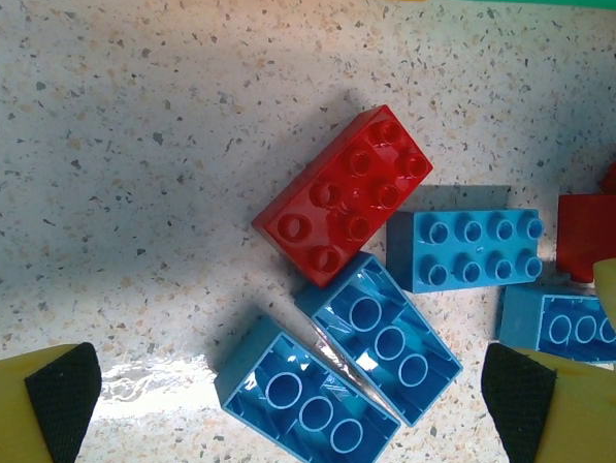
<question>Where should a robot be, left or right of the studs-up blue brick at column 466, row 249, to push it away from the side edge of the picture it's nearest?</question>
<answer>right</answer>
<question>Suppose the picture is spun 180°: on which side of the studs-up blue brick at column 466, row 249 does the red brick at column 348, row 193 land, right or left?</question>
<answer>right</answer>
